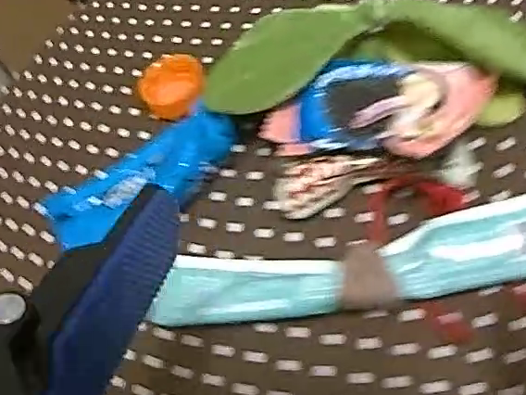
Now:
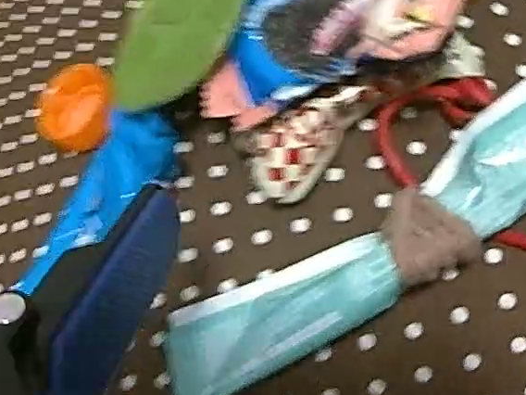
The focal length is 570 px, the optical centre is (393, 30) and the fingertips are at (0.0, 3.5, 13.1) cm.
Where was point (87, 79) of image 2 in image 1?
[187, 67]
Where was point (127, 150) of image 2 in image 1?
[196, 134]
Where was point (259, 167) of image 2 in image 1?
[283, 186]
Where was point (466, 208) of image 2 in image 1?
[404, 272]
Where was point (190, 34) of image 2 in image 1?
[273, 72]
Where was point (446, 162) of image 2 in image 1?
[409, 237]
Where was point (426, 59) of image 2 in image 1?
[423, 161]
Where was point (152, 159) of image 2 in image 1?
[212, 148]
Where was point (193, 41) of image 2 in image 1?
[273, 78]
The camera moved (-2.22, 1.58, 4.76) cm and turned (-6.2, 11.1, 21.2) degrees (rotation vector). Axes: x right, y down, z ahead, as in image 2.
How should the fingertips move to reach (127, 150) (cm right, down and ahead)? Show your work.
Same point in image 1: (196, 134)
Lens distortion: large, but it mostly cancels out here
With the camera's turn undone = (196, 134) rotated by (6.2, -11.1, -21.2) degrees = (115, 167)
Disparity in y = 167 − 150 = 17 px
Pixels from centre = 167 − 30 = 137 px
Depth = (focal length × move down − pixels from centre × move ahead) / disparity = (570 × 1.58 − 137 × 4.76) / 17 = (900.6 − 652.12) / 17 = 248.48 / 17 = 14.6 cm
Right of the camera ≈ -7.5 cm
Down from the camera ≈ 3.4 cm
Offset = (right, down, depth) − fingertips = (-7.5, 3.4, 14.6) − (0.0, 3.5, 13.1) = (-7.5, -0.1, 1.5) cm
Between the fingers? no
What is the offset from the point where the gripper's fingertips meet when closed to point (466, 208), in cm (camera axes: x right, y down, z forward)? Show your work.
Same point in image 1: (404, 272)
Lens distortion: large, but it mostly cancels out here
With the camera's turn undone = (404, 272) rotated by (6.2, -11.1, -21.2) degrees = (370, 204)
Disparity in x = 370 − 466 = -96 px
Pixels from centre = 370 − 393 = -23 px
Depth = (focal length × move right − pixels from centre × move ahead) / disparity = (570 × (-2.22) − (-23) × 4.76) / (-96) = (-1265.4 − (-109.48)) / (-96) = -1155.92 / (-96) = 12.0 cm
Right of the camera = (x − centre x) × depth / focal length = (466 − 393) × 12.0 / 570 = 1.5 cm
Down from the camera = (y − centre y) × depth / focal length = (208 − 30) × 12.0 / 570 = 3.7 cm
Offset = (right, down, depth) − fingertips = (1.5, 3.7, 12.0) − (0.0, 3.5, 13.1) = (1.5, 0.2, -1.1) cm
Between the fingers? yes
